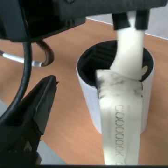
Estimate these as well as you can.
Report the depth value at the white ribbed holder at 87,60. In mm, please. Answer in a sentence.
In this image, the depth of the white ribbed holder at 87,60 is roughly 305 millimetres.

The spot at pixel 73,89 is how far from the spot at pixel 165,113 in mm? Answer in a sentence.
The spot at pixel 165,113 and the spot at pixel 73,89 are 312 millimetres apart.

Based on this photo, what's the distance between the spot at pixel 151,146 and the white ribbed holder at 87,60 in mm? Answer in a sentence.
The distance separating the spot at pixel 151,146 and the white ribbed holder at 87,60 is roughly 265 millimetres.

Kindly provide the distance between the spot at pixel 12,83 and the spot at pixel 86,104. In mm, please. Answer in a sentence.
The spot at pixel 12,83 and the spot at pixel 86,104 sit about 331 millimetres from each other.

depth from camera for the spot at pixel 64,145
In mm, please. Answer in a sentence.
The estimated depth of the spot at pixel 64,145 from the camera is 415 millimetres.

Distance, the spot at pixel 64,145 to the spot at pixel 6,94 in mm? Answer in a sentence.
The spot at pixel 6,94 lies at a distance from the spot at pixel 64,145 of about 324 millimetres.

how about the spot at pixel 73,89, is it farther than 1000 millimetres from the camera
Nope.

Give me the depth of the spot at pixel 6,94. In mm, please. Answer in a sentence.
The distance between the camera and the spot at pixel 6,94 comes out to 602 millimetres.

